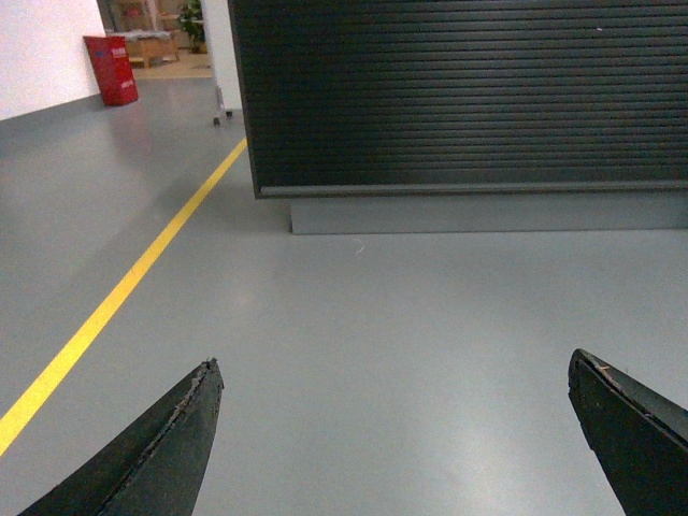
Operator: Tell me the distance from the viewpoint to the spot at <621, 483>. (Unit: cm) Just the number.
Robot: 9
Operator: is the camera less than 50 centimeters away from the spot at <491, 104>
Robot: no
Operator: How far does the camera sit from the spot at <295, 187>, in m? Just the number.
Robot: 1.33
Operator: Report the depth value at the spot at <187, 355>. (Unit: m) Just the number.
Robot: 0.97
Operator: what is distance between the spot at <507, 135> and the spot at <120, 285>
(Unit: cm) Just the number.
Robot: 117
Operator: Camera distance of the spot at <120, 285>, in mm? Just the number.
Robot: 1206
